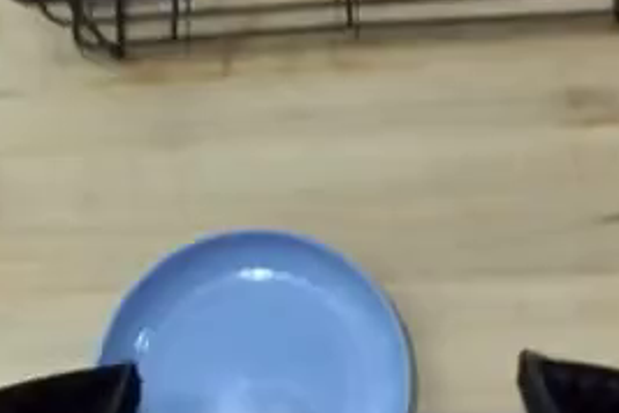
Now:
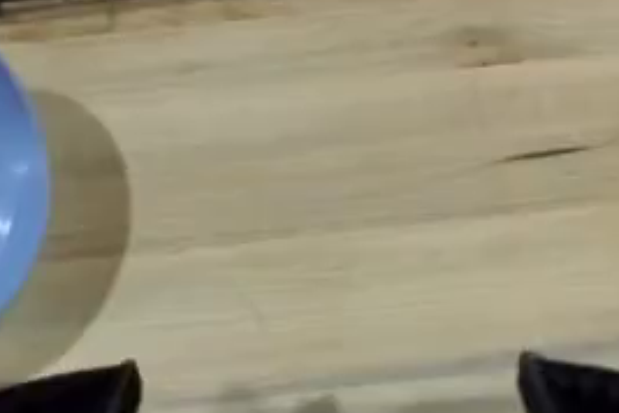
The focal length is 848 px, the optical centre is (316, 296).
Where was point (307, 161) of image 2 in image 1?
[406, 210]
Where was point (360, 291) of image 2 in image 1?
[450, 341]
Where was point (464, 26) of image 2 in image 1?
[571, 86]
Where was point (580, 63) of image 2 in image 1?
out of view
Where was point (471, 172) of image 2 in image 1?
[570, 231]
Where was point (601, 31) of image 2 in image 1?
out of view
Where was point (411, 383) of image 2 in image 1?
out of view
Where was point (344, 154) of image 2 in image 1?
[443, 205]
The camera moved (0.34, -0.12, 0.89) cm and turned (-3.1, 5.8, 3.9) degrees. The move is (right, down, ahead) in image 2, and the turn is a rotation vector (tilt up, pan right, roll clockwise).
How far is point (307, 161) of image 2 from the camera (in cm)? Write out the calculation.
Same point in image 1: (406, 210)
Lens distortion: small
With the camera's turn undone = (406, 210) rotated by (3.1, -5.8, -3.9) degrees = (313, 161)
Parallax in x = 313 - 307 = 6 px, too small to triangulate
Depth by eye ≈ 50.0 cm
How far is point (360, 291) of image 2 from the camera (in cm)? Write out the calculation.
Same point in image 1: (450, 341)
Lens distortion: small
With the camera's turn undone = (450, 341) rotated by (3.1, -5.8, -3.9) degrees = (364, 289)
Parallax in x = 364 - 360 = 4 px, too small to triangulate
Depth by eye ≈ 48.8 cm
